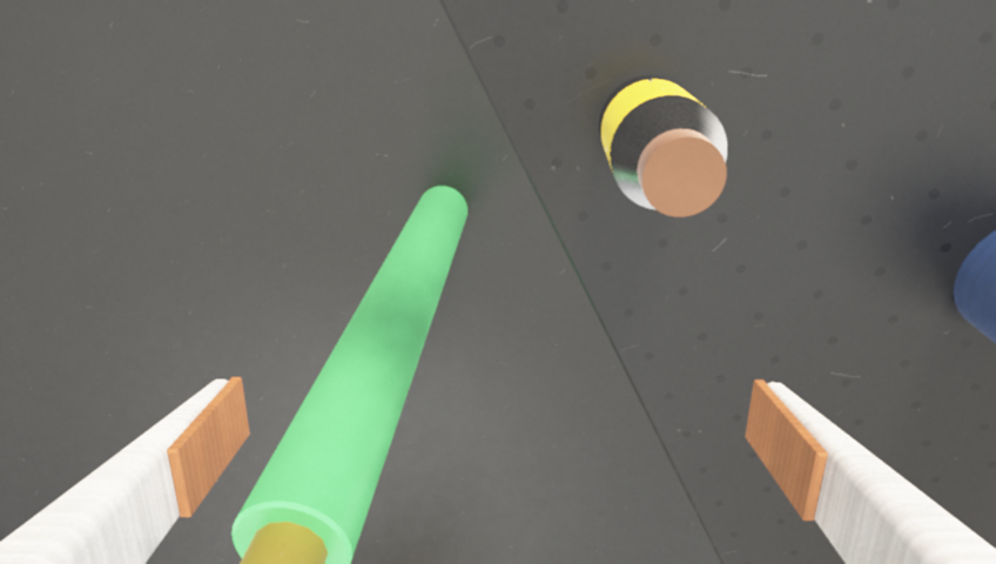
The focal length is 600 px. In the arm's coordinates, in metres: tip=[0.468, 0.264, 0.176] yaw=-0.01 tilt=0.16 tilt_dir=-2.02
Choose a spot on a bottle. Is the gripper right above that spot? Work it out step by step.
Bottle: at (664, 146)
Where the gripper would land: (525, 156)
Gap right in the image ≈ 0.052 m
Gap up in the image ≈ 0.030 m
Image right, in the arm's axes = (cos(yaw), sin(yaw)) = (cos(-0.01), sin(-0.01)) = (1.000, -0.010)
Image up, in the arm's axes = (-sin(yaw), cos(yaw)) = (0.010, 1.000)
Move = gap right * image right + gap up * image up = 0.052 * (1.000, -0.010) + 0.030 * (0.010, 1.000) = (0.052, 0.029) m
New position = tip + move = (0.468, 0.264) + (0.052, 0.029) = (0.520, 0.293) m
Distance to move = sqrt(0.052^2 + 0.029^2) = 0.060 m
Lined up (within 0.02 m)? 0.060 >= 0.02, so no
